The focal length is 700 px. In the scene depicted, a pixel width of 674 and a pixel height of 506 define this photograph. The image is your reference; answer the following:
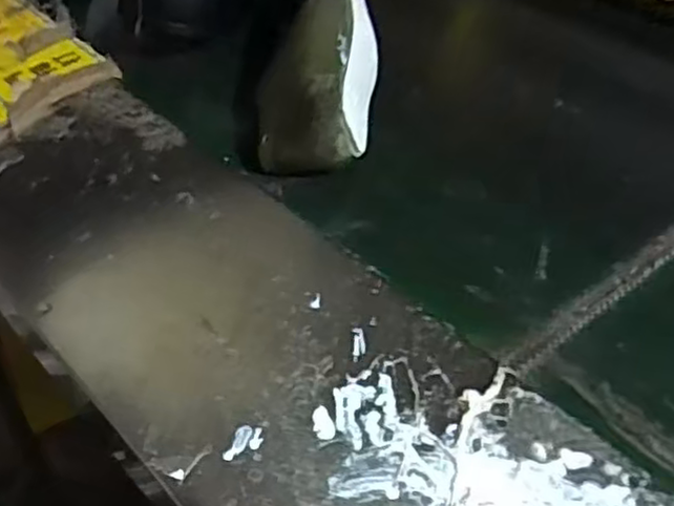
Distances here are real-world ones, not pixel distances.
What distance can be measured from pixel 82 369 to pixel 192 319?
8.5 centimetres

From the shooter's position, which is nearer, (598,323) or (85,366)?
(85,366)

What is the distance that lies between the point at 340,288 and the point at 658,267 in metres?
0.228

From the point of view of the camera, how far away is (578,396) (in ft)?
1.601

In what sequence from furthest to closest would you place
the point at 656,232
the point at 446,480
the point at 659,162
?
the point at 659,162 → the point at 656,232 → the point at 446,480

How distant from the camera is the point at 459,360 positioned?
472mm

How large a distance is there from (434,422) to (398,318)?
83 mm

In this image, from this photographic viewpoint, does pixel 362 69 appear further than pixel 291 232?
Yes

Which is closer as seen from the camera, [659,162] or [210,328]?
[210,328]

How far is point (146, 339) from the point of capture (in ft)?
1.505

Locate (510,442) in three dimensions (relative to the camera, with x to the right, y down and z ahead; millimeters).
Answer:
(99, 114, 433)

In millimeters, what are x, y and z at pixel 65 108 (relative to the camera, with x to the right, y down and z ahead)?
(-252, -134, 640)

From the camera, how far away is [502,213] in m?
0.609

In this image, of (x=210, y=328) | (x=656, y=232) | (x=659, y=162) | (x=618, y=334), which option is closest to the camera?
(x=210, y=328)

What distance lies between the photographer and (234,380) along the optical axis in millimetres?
439

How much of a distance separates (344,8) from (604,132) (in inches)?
9.66

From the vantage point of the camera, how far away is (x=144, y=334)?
462 mm

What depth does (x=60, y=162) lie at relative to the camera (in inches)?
23.22

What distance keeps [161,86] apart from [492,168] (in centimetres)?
36.2

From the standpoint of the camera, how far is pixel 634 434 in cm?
47.5

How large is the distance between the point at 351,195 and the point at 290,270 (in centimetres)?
13.0

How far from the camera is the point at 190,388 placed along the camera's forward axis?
17.00 inches

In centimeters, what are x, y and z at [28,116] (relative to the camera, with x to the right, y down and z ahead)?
(-28.3, -12.7, 62.5)
